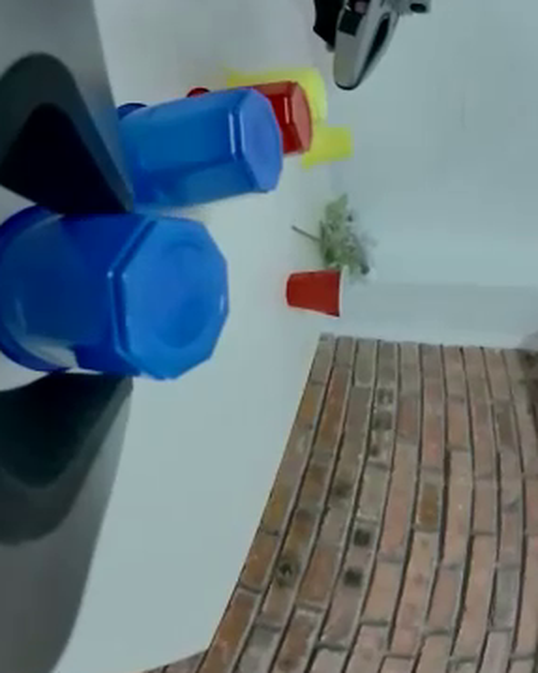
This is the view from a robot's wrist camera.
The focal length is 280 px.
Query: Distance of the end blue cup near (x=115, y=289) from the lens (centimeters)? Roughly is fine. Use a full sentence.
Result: The end blue cup near (x=115, y=289) is at a depth of 6 cm.
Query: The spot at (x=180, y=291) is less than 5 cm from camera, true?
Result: nope
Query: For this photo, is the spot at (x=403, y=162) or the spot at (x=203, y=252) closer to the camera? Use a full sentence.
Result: Of the spot at (x=403, y=162) and the spot at (x=203, y=252), the camera is closer to the spot at (x=203, y=252).
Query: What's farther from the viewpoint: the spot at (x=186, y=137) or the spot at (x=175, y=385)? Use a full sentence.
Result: Between the spot at (x=186, y=137) and the spot at (x=175, y=385), the more distant from the lens is the spot at (x=175, y=385).
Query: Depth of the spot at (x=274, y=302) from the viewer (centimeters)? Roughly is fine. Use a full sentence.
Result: The estimated depth of the spot at (x=274, y=302) from the camera is 34 cm.
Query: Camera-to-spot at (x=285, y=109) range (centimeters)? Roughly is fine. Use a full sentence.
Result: The camera sees the spot at (x=285, y=109) at a depth of 14 cm.
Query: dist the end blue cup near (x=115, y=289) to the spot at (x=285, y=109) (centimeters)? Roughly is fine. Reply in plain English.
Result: Straight-line distance, the end blue cup near (x=115, y=289) to the spot at (x=285, y=109): 15 cm.
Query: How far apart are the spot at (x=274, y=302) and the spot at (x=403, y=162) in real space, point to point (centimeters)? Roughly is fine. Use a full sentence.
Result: The segment joining the spot at (x=274, y=302) and the spot at (x=403, y=162) has a length of 53 cm.
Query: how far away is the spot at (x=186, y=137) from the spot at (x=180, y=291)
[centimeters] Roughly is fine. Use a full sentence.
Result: The Euclidean distance from the spot at (x=180, y=291) to the spot at (x=186, y=137) measures 7 cm.
